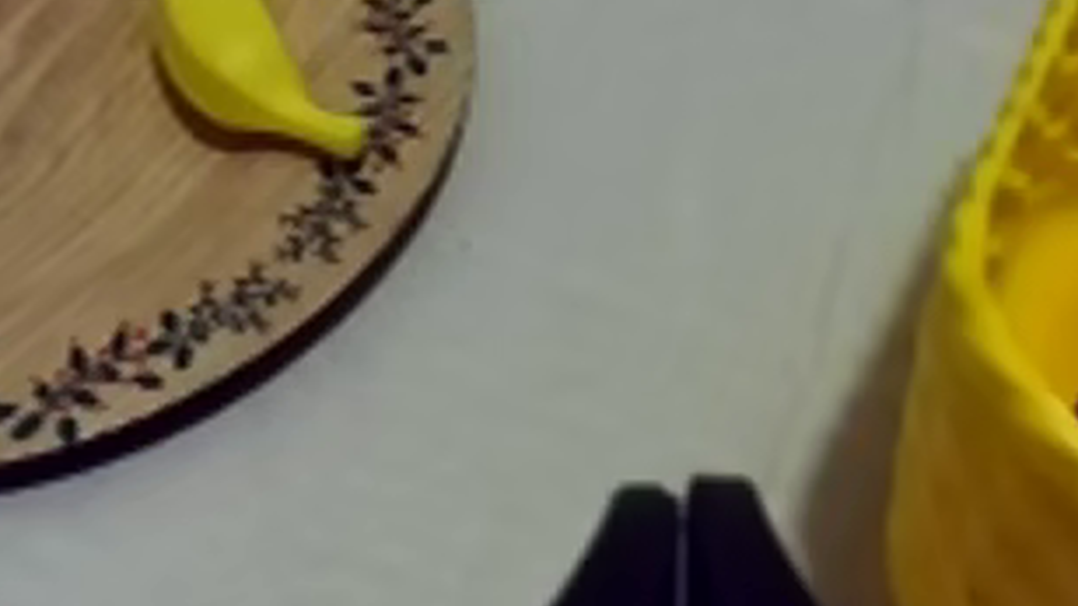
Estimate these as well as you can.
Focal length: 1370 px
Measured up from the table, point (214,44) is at three centimetres.
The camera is twenty-six centimetres above the table.
